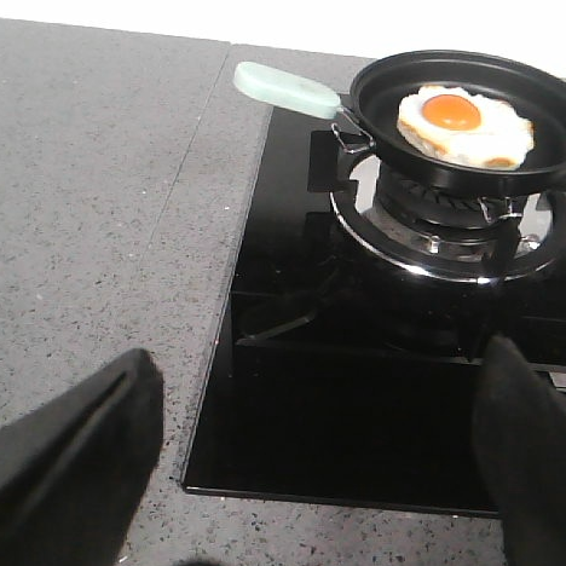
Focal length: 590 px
If one person said the fried egg near (461, 127) is left of the pale green handle and another said the pale green handle is left of the fried egg near (461, 127), which claim would be wrong, the first claim or the second claim? The first claim.
If a finger tracing straight across the picture must touch the fried egg near (461, 127) before the pale green handle, does it start from the right or left? Right.
